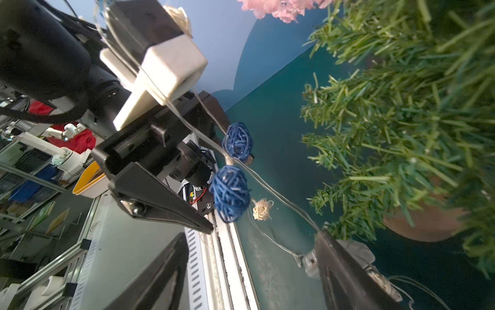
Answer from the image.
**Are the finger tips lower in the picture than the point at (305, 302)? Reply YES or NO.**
NO

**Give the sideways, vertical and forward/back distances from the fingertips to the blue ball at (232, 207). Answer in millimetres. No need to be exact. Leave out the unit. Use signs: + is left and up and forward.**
(15, 2, 27)

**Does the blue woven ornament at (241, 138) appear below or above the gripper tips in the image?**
above

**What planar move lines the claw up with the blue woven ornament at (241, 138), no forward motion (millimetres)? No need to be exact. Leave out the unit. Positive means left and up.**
(11, 26)

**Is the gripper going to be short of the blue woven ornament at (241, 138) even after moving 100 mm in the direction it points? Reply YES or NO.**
NO

